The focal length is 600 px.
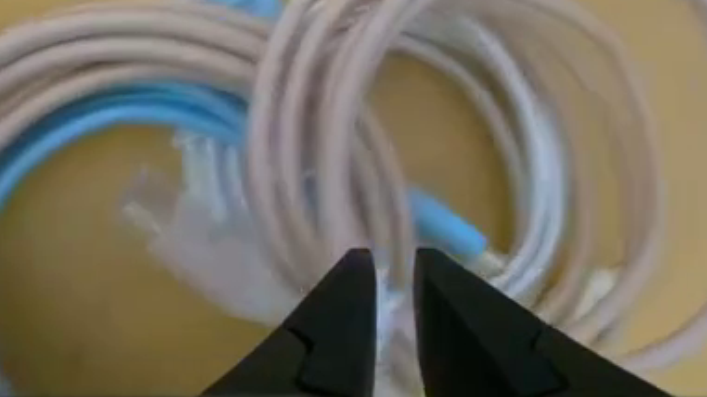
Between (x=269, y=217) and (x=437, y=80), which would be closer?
(x=269, y=217)

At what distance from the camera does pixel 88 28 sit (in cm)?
14.4

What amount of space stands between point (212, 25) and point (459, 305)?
10.4cm

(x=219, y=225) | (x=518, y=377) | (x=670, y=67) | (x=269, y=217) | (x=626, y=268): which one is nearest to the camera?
(x=518, y=377)

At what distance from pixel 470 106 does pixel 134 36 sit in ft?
0.38

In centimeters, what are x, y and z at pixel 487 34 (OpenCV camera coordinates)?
(4.3, -5.4, 19.5)

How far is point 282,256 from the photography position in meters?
0.14

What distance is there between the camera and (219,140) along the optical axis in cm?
16.8

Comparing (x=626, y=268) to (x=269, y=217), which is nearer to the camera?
(x=269, y=217)

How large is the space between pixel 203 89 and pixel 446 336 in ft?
0.34

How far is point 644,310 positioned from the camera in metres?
0.23

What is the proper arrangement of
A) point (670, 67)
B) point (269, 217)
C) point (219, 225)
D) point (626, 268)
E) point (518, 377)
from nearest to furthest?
1. point (518, 377)
2. point (269, 217)
3. point (219, 225)
4. point (626, 268)
5. point (670, 67)

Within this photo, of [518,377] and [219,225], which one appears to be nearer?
[518,377]

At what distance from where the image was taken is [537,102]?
20.3 cm

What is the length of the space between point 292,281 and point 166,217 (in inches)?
2.25

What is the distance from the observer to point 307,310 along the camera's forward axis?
0.08 m

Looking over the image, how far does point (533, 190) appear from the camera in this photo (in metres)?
0.20

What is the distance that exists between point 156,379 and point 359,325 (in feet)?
0.43

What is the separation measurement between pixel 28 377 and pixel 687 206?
243 mm

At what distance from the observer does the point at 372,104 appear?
202 millimetres

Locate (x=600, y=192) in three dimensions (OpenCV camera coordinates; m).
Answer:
(0.088, -0.003, 0.216)

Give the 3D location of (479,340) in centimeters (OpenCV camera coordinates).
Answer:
(1.5, 1.7, 7.3)

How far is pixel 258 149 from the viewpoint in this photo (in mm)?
143
